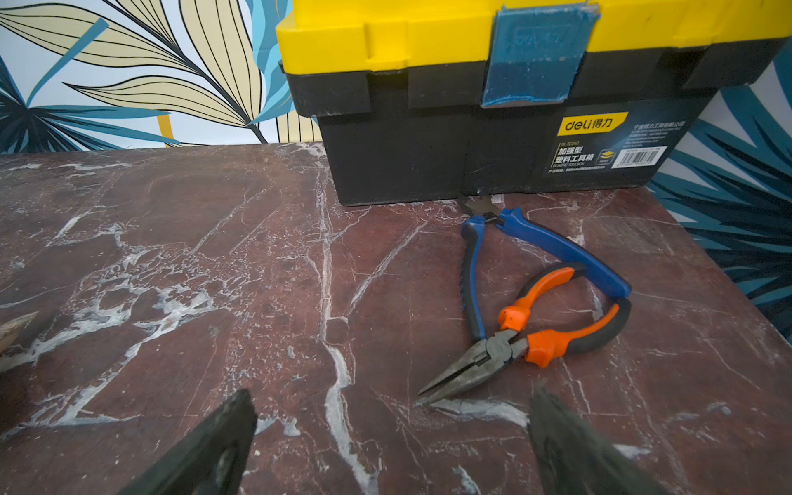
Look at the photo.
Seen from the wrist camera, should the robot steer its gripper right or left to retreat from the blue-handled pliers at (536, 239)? Left
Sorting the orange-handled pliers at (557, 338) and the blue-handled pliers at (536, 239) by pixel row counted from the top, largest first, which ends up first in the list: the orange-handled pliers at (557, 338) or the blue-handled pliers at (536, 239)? The orange-handled pliers
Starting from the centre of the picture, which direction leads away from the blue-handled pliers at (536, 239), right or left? Left
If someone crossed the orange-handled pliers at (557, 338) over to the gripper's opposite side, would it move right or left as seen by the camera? Left
